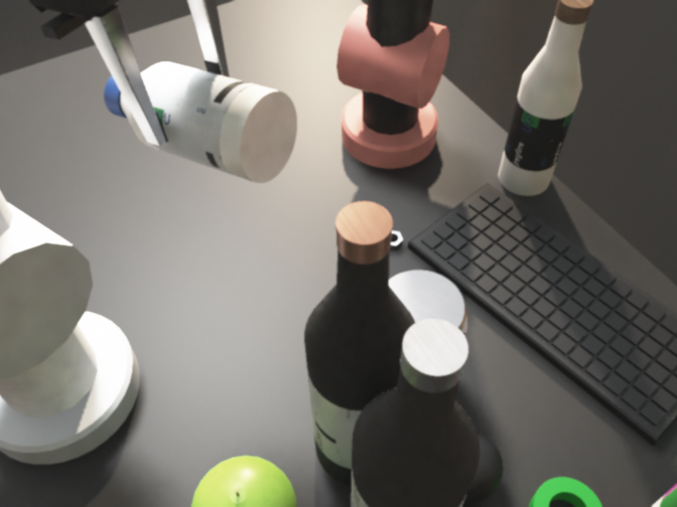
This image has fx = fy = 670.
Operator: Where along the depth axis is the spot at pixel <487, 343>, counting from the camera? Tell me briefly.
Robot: About 65.1 cm from the camera.
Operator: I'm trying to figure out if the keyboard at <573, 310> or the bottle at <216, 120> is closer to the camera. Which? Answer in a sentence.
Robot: That would be the bottle.
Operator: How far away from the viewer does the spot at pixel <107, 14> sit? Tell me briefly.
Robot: Estimated at 33.5 cm.
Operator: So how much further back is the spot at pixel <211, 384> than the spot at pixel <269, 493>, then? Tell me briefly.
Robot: 13.2 cm behind.
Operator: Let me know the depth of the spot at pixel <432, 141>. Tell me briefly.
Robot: Around 80.0 cm.
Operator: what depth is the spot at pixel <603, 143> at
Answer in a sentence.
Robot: The depth is 176.8 cm.
